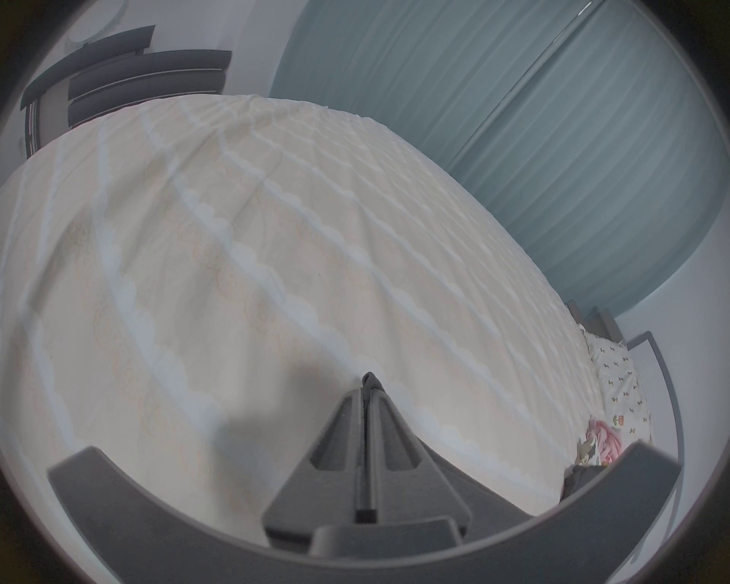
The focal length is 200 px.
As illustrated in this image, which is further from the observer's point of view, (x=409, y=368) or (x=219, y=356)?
(x=409, y=368)

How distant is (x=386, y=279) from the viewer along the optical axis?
0.568 feet

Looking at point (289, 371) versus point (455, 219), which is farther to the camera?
point (455, 219)

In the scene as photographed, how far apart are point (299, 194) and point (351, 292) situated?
0.119 meters

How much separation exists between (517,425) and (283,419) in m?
0.234

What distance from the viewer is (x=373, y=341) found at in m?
0.133

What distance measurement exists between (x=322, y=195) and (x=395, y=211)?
0.351 ft

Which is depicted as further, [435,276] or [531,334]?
[531,334]

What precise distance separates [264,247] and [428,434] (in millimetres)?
174

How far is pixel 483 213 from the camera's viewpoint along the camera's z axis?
66.0cm

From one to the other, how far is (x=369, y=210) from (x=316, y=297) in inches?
5.73

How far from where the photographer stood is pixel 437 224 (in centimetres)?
31.2

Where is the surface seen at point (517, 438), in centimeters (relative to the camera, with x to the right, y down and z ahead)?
(16.2, 15.5, 14.5)

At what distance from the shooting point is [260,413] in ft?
0.263

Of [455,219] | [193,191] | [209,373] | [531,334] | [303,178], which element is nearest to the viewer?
[209,373]

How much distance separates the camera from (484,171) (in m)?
0.917

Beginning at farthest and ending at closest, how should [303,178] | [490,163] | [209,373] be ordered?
[490,163], [303,178], [209,373]

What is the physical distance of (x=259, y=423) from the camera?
77mm

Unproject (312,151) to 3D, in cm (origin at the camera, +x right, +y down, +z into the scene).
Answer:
(-7.8, -21.2, 25.5)

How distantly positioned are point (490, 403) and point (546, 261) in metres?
1.365

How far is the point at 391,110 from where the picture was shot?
0.957 m

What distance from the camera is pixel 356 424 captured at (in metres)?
0.067

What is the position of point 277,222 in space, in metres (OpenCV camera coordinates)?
(-0.071, -0.056, 0.149)
